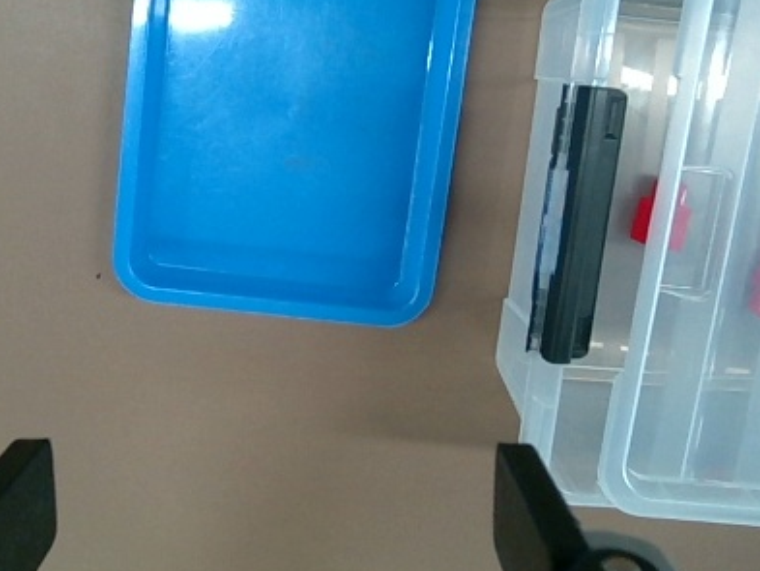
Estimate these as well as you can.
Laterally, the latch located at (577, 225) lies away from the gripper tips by 17.2 cm to the right.
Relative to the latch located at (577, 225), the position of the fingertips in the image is lower.
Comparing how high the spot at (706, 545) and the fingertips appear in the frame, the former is lower.
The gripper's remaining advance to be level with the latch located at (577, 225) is 31.3 cm.
